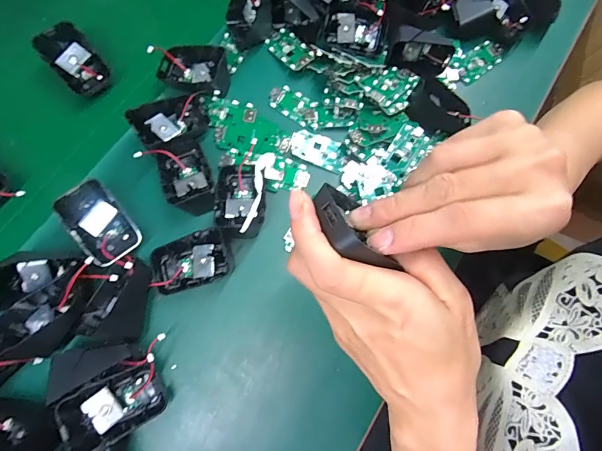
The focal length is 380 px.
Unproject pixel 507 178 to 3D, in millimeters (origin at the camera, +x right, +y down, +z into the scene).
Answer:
(92, -21, 165)

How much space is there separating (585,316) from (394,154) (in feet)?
0.678

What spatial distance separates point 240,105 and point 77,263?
0.211 meters

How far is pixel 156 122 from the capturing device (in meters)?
0.369

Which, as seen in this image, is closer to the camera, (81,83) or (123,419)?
(123,419)

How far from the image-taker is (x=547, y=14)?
42.5 cm

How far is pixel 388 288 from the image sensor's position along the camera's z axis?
0.174m

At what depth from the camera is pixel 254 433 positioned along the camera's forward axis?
32.7cm

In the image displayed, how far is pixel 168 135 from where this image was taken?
1.198 feet

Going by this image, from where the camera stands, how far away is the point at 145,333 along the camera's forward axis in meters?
0.336

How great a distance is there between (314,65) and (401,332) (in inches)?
12.23

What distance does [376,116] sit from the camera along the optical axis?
1.243 feet

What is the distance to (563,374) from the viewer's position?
0.236 meters

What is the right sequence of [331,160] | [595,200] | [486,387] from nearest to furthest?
[486,387]
[331,160]
[595,200]

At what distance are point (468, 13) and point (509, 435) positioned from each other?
408 mm

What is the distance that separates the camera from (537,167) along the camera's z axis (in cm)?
16.3

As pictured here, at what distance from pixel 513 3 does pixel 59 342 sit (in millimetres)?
576

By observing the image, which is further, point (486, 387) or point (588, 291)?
point (486, 387)

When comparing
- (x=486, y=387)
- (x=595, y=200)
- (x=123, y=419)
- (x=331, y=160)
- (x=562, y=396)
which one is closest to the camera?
(x=562, y=396)

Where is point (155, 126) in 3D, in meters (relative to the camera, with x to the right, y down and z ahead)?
(-0.139, -0.095, 0.366)

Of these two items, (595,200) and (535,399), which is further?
(595,200)

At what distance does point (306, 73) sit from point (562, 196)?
31.2 cm

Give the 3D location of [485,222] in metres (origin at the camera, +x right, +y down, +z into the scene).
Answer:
(0.080, -0.001, 0.161)
